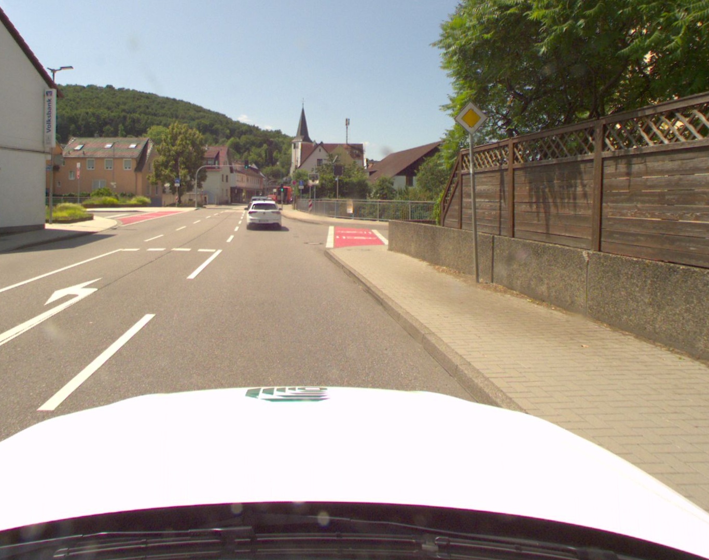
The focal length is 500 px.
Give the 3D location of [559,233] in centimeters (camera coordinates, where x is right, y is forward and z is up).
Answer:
(261, 705, 66)

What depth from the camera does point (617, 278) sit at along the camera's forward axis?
19.4ft

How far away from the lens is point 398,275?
975 cm

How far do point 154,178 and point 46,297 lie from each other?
56730 mm

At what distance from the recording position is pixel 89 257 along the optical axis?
12.0 meters

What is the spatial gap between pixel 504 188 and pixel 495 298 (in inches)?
76.4

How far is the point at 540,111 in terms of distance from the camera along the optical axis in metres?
9.52

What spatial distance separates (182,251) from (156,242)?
10.7 ft

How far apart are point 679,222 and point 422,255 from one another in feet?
24.1

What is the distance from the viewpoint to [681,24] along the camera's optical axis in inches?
187

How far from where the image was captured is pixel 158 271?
32.4 feet

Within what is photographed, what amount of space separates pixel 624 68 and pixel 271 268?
737 cm

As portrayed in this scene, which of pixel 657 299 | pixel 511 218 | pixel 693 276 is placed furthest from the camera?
pixel 511 218

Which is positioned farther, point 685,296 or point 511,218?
point 511,218

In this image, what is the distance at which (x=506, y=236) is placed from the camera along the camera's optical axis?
8.38 m

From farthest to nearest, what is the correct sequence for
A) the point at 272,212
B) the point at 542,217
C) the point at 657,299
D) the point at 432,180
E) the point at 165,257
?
the point at 432,180, the point at 272,212, the point at 165,257, the point at 542,217, the point at 657,299

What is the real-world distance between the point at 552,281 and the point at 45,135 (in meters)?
20.8

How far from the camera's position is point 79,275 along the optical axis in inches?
363

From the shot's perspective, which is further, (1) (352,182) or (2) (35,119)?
(1) (352,182)

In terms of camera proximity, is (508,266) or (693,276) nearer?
(693,276)

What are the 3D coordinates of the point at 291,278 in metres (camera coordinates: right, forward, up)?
(-1.28, 9.83, 0.05)

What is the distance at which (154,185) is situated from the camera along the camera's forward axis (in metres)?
66.3

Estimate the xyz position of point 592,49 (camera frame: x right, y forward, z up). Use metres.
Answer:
(2.66, 5.85, 2.61)
